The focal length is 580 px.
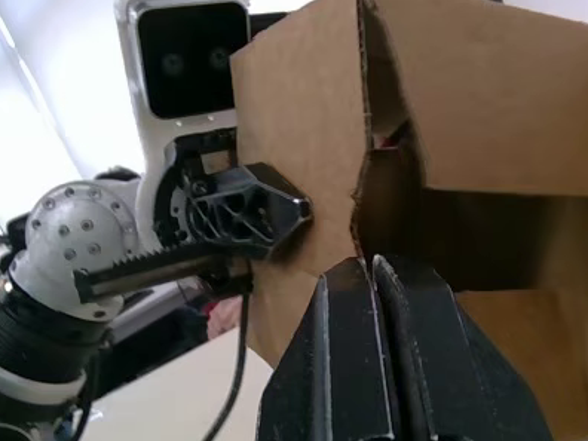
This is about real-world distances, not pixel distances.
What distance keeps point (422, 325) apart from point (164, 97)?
163 mm

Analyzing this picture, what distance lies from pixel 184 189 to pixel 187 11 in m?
0.060

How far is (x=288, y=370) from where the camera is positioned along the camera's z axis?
6.8 centimetres

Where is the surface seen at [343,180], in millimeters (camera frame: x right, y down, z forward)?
(9, -7, 110)

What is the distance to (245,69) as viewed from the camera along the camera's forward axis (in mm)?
178

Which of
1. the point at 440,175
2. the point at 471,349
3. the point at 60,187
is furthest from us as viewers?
the point at 60,187

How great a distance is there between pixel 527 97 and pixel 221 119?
128 millimetres

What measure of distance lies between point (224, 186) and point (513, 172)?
92 millimetres

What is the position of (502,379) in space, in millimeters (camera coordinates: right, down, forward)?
(24, 18, 63)

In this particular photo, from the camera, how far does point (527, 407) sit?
61 millimetres

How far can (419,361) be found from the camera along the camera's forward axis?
6.4cm

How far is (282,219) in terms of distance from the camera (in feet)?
0.440

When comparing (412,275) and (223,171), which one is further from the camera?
(223,171)

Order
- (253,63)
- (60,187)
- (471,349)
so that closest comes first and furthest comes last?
1. (471,349)
2. (253,63)
3. (60,187)

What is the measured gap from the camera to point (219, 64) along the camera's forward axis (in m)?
0.212

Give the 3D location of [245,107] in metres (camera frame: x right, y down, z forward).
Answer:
(-0.014, -0.034, 0.180)

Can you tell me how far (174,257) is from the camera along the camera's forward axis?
0.614 feet

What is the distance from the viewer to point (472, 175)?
0.103 meters

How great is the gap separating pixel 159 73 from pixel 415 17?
124mm

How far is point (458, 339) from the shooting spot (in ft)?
0.222

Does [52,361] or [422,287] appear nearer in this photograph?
[422,287]

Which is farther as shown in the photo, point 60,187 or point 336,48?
point 60,187
